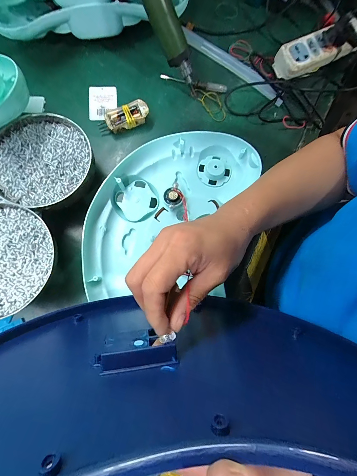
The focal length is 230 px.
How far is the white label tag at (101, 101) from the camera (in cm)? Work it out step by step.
Edges: (103, 86), (103, 120)
True size parallel to the image plane: about 6.3 cm
Apparent size = 120 - 86 = 34 px
Distance = focal length * true size / apparent size = 230 * 6.3 / 34 = 42.6 cm
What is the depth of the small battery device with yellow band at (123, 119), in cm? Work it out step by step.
Edges: (99, 127), (149, 109)
True size parallel to the image plane: about 9.6 cm
Apparent size = sqrt((149 - 99)^2 + (127 - 109)^2) = 53 px
Distance = focal length * true size / apparent size = 230 * 9.6 / 53 = 41.7 cm
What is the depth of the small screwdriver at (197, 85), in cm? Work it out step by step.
Edges: (160, 78), (227, 90)
True size parallel to the image plane: about 13.0 cm
Apparent size = sqrt((227 - 160)^2 + (90 - 78)^2) = 68 px
Distance = focal length * true size / apparent size = 230 * 13.0 / 68 = 44.0 cm
